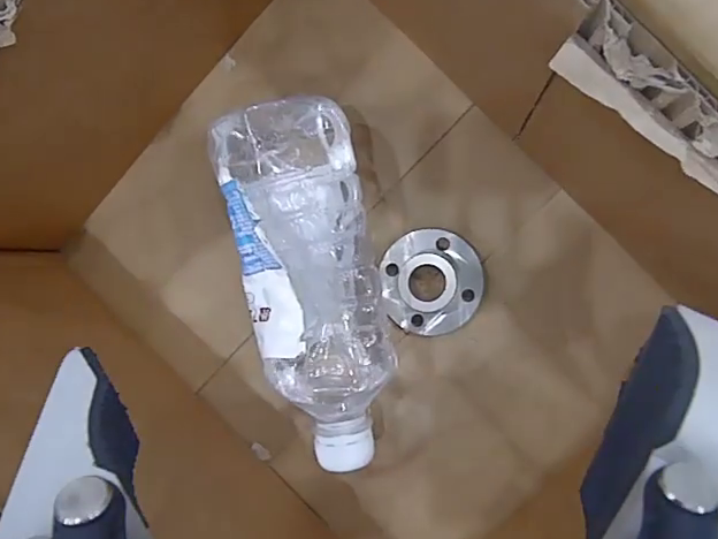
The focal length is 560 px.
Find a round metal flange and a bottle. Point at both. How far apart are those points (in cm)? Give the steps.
Round metal flange: pixel (432, 276), depth ≈ 29.5 cm
Bottle: pixel (283, 158), depth ≈ 24.5 cm
Offset in the image plane ≈ 8.5 cm
Depth offset = 29.5 - 24.5 = 5.0 cm
Straight-line distance = √(offset in the image plane² + depth offset²) = √(8.5² + 5.0²) = 9.9 cm
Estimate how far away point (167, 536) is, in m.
0.221
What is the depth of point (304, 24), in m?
0.291
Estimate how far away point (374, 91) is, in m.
0.292
